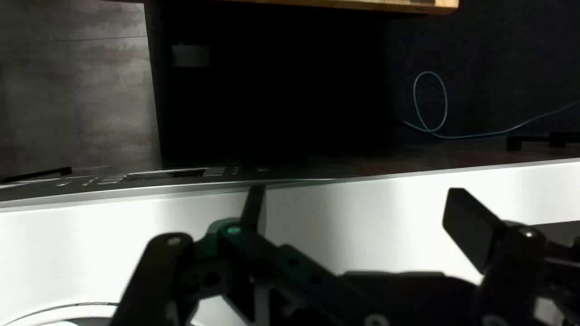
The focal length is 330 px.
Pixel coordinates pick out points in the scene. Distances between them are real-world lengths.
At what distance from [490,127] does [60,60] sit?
1.389m

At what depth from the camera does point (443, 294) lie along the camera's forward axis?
9.0 centimetres

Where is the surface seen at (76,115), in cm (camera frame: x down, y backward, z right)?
(-15.0, -101.7, -66.1)

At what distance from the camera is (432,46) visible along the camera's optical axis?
1081 mm

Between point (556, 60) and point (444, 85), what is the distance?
397 mm

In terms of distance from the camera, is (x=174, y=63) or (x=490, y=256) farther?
(x=174, y=63)

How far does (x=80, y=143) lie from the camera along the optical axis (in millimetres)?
1026

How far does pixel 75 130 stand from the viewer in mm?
1021

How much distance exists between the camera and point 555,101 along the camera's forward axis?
1137mm

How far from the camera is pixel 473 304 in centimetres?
7.7

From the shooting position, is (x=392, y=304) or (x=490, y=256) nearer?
(x=392, y=304)

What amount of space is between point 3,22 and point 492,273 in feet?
4.398

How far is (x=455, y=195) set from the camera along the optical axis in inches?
6.01

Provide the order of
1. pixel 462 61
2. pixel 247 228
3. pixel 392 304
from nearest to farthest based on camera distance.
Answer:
pixel 392 304, pixel 247 228, pixel 462 61

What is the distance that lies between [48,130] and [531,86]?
61.64 inches

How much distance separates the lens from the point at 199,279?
0.111 m

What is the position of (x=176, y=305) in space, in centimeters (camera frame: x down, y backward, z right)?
(3.7, -8.7, -3.0)

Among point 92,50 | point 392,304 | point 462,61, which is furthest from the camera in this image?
point 462,61

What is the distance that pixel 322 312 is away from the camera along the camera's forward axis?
0.240 feet

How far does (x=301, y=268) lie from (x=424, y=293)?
3.4 cm

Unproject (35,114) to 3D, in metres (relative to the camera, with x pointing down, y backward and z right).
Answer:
(-0.152, -1.010, -0.780)

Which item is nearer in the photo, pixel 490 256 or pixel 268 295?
pixel 268 295

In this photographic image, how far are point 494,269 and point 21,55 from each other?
1.294 meters
